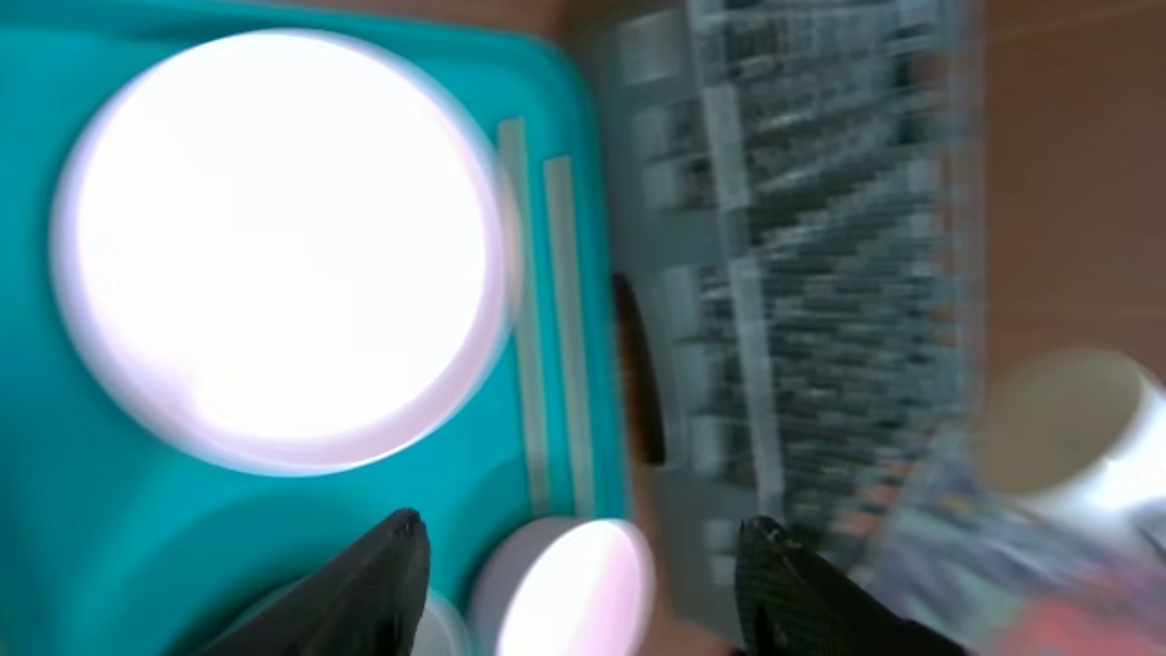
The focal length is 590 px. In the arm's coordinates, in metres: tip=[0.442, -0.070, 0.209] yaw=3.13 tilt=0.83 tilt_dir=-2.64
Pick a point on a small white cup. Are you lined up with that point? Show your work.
Small white cup: at (1083, 476)
Where the gripper would land if lowered straight down: (235, 378)
Gap right in the image ≈ 0.355 m
Gap up in the image ≈ -0.064 m
Image right, in the arm's axes = (cos(yaw), sin(yaw)) = (cos(3.13), sin(3.13)) = (-1.000, 0.012)
Image up, in the arm's axes = (-sin(yaw), cos(yaw)) = (-0.012, -1.000)
Move = gap right * image right + gap up * image up = 0.355 * (-1.000, 0.012) + (-0.064) * (-0.012, -1.000) = (-0.354, 0.068) m
Target = tip + move = (0.442, -0.070) + (-0.354, 0.068) = (0.088, -0.002) m
Distance to move = sqrt((-0.354)^2 + 0.068^2) = 0.360 m
Lined up (within 0.02 m)? 0.360 >= 0.02, so no
